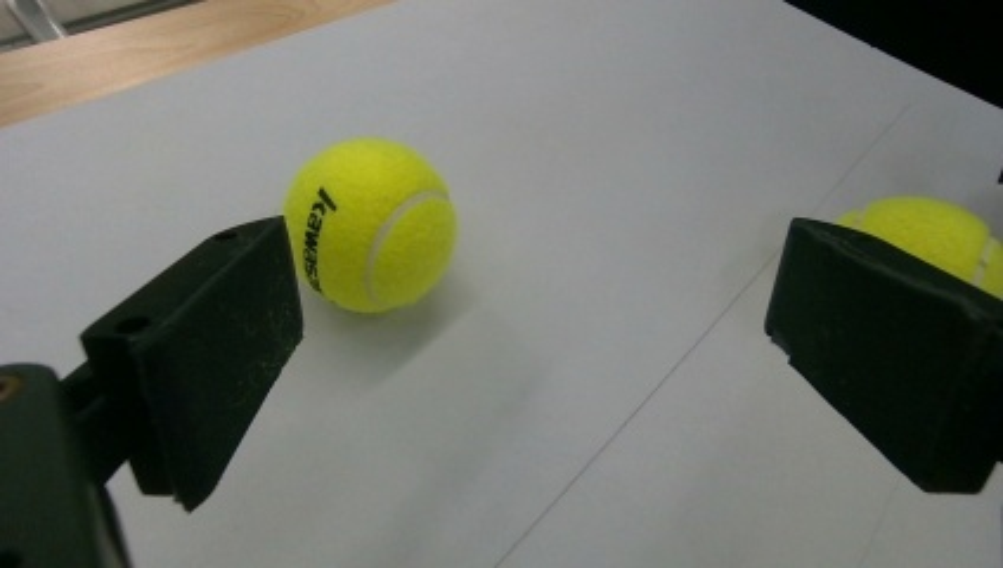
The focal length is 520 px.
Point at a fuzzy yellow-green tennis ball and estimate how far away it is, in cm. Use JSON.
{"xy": [370, 218], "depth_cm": 16.9}
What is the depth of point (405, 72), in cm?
31.6
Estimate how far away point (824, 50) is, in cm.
41.3
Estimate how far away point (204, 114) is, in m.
0.271
